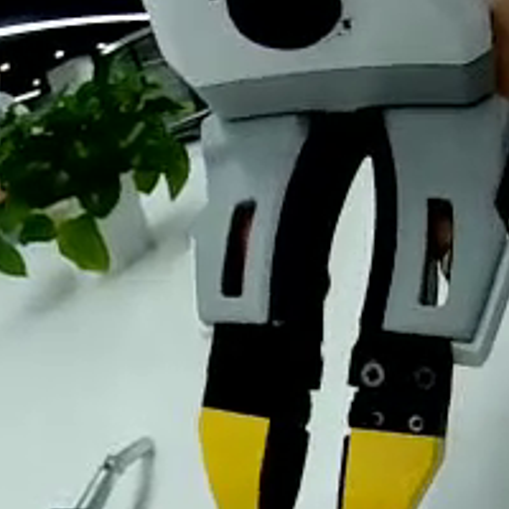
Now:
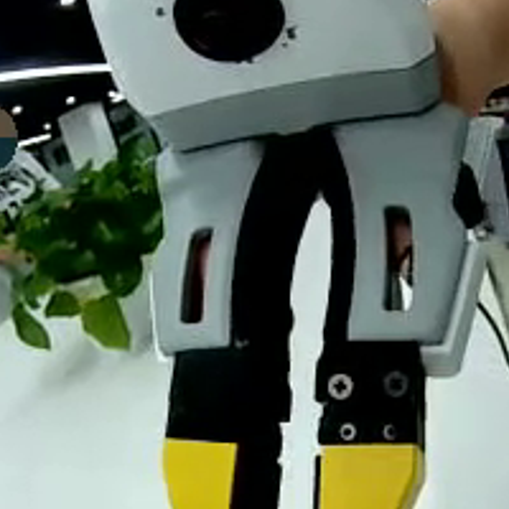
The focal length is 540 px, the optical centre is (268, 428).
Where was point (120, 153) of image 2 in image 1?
[97, 72]
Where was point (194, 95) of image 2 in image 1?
moved
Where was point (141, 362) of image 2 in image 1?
[119, 283]
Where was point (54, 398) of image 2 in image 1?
[29, 326]
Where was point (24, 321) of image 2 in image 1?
out of view
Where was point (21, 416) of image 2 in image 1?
out of view
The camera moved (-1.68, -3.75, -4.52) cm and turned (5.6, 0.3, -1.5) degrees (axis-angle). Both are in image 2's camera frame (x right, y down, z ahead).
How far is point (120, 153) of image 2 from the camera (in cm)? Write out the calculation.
Same point in image 1: (97, 72)
Lens distortion: too large to triangulate
Depth by eye ≈ 71.0 cm
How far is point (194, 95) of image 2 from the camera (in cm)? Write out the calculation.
Same point in image 1: it moved, so can't triangulate
Depth by eye ≈ 10.6 cm
